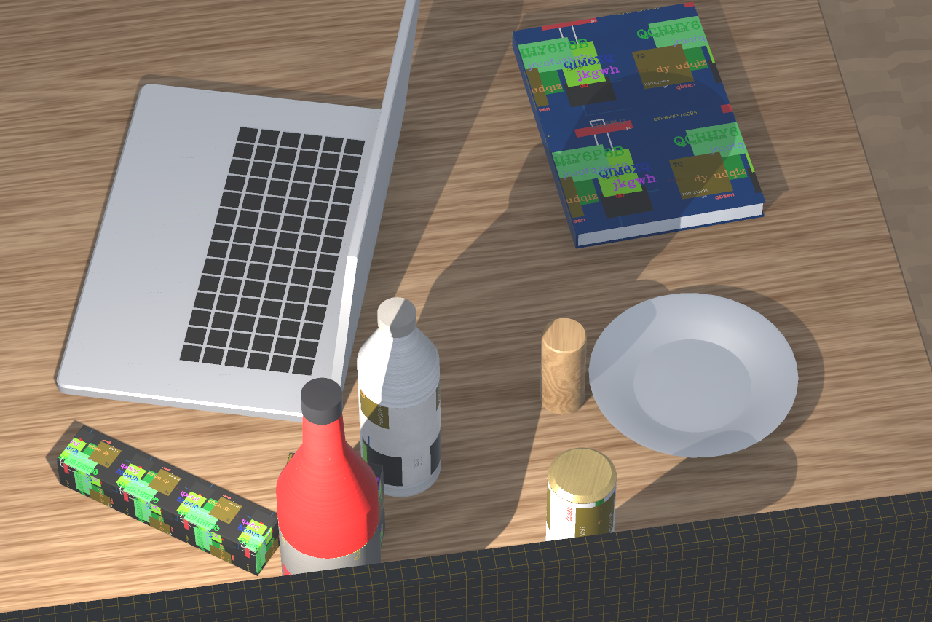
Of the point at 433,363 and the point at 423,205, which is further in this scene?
the point at 423,205

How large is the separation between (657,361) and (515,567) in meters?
0.618

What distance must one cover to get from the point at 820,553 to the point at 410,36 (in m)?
0.727

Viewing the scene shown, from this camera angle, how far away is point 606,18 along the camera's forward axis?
3.125 metres

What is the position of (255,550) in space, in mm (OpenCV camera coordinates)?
(-165, 188, 2739)

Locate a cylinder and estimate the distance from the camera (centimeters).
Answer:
(563,365), 281.5 centimeters

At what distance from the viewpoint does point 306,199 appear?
118.09 inches

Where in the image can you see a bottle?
[326, 492]

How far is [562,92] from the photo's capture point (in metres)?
3.068

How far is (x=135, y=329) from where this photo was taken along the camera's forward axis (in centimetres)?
290.9

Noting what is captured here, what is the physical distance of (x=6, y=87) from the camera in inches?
122.07

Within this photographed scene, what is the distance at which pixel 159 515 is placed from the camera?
2775mm

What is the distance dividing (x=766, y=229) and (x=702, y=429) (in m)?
0.229

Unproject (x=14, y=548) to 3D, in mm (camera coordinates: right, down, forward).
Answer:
(-362, 190, 2783)

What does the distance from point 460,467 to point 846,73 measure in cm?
141.6

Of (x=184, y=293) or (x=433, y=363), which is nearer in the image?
(x=433, y=363)

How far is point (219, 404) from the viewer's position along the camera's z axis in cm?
286.0

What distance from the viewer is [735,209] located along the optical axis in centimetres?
298.8
